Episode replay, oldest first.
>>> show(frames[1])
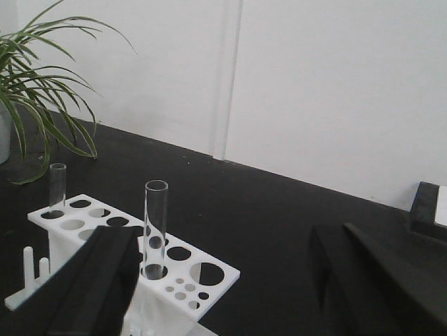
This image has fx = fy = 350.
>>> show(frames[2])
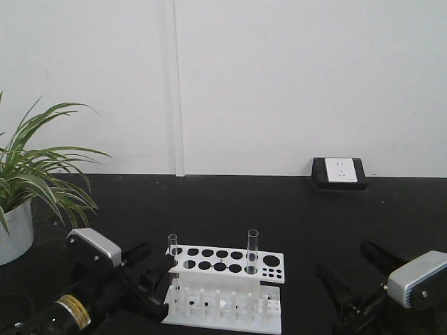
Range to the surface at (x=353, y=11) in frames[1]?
663 millimeters

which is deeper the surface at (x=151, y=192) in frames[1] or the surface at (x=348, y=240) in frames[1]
The surface at (x=151, y=192) in frames[1]

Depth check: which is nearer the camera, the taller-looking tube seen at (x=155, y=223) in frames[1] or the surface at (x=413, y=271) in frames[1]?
The surface at (x=413, y=271) in frames[1]

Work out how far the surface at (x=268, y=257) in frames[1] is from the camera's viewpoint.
515 millimeters

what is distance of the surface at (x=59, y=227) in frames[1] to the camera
364 millimeters

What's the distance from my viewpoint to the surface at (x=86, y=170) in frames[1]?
738 millimeters

